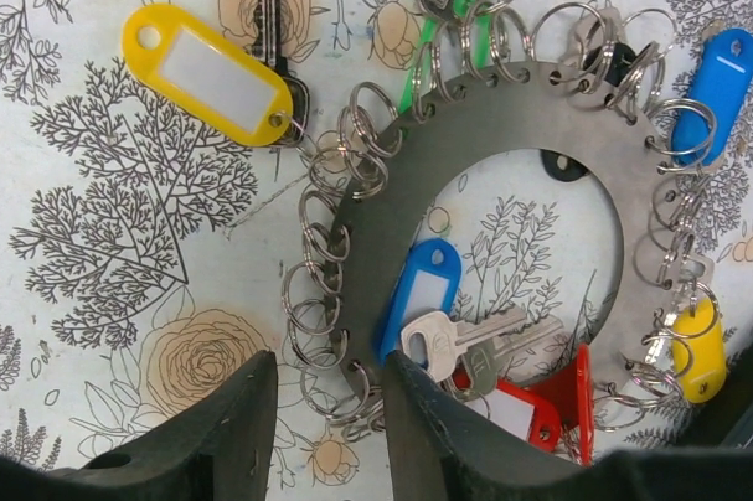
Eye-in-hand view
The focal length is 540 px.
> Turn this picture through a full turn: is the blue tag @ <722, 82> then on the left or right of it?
right
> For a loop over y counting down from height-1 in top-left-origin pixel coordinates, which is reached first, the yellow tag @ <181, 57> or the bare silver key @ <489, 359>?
the bare silver key
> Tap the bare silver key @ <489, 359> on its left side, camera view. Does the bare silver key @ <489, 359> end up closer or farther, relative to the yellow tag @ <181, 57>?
farther
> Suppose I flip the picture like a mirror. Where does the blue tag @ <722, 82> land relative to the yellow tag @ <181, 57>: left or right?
left
